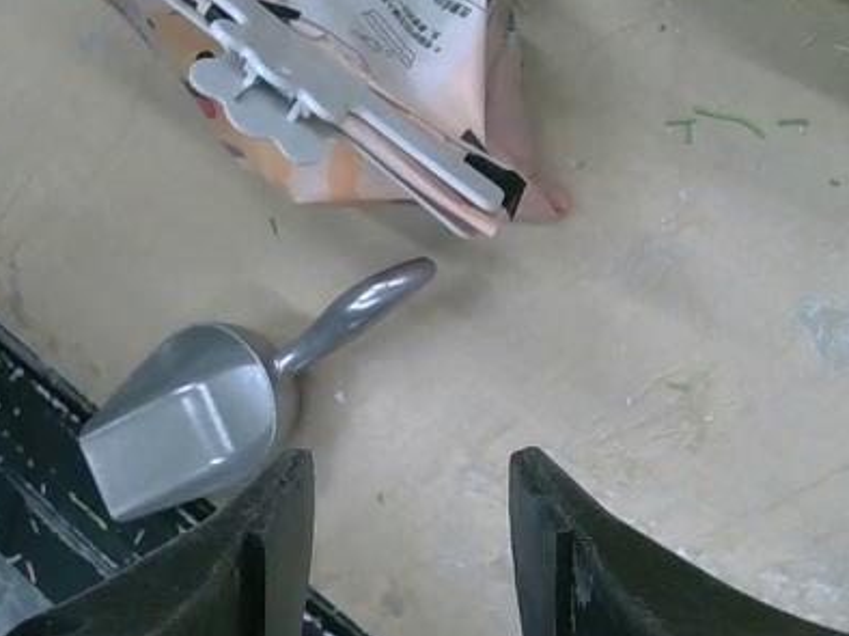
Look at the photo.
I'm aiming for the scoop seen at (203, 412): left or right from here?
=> left
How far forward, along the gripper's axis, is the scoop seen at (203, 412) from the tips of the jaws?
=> 190 mm
